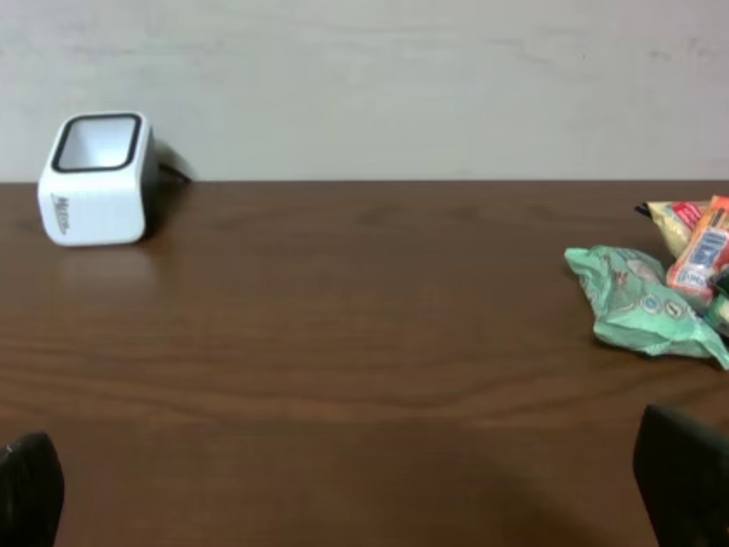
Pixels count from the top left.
[request] I'd like the distance from the camera to the spot at (592,533). (in inches) A rough figure will do.
[reply] 11 inches
[request] In this picture, how far from the camera is the spot at (290,379) in inches? A rough figure will do.
[reply] 14 inches
[request] distance from camera to the spot at (342,511) in inches? A rough figure will do.
[reply] 11 inches
[request] Camera distance of the spot at (702,396) in inches? A rough figure will do.
[reply] 14 inches
[request] How far is the spot at (290,379) away from the spot at (144,124) in inches? A rough figure will do.
[reply] 12 inches
[request] Estimate depth: the spot at (37,296). (in inches) A rough figure will do.
[reply] 17 inches
[request] What depth would a depth sensor at the camera report for the spot at (643,325) in inches? A rough figure will do.
[reply] 14 inches
